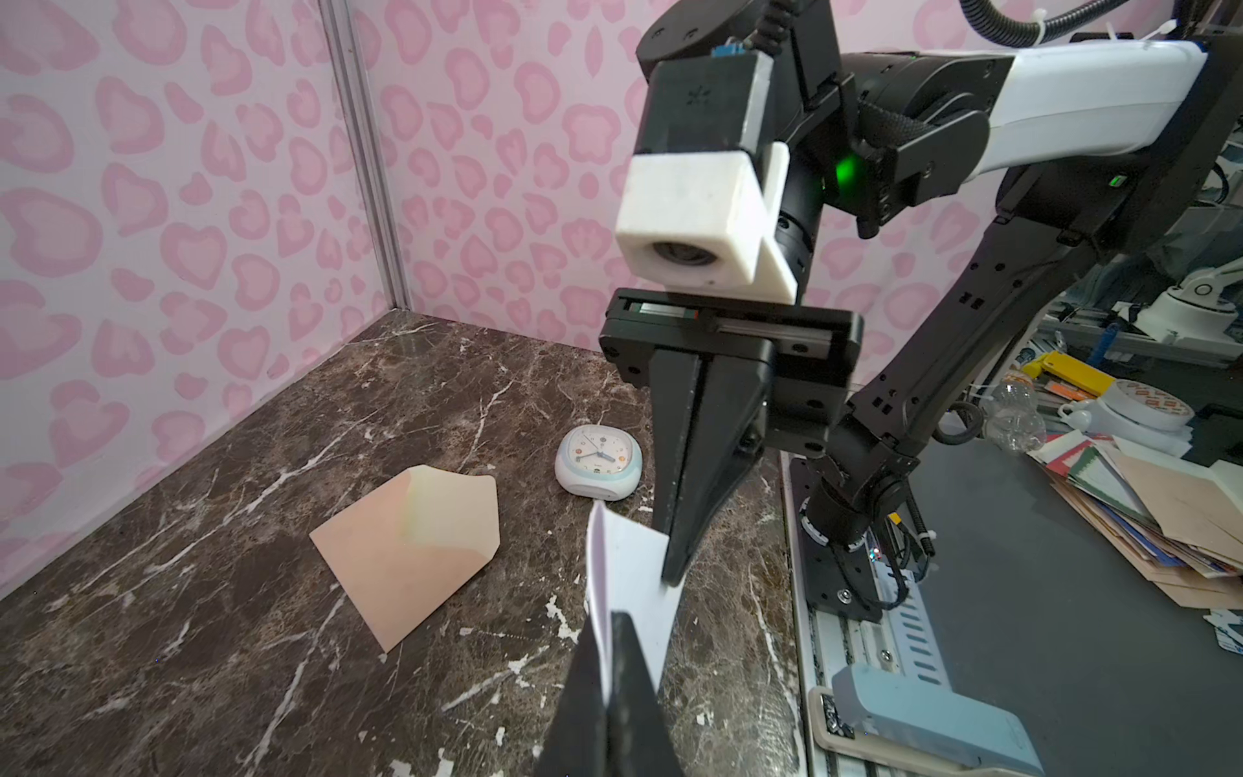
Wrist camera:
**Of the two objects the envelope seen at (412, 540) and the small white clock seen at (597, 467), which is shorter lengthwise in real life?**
small white clock

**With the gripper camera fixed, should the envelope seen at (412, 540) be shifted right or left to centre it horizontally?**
right

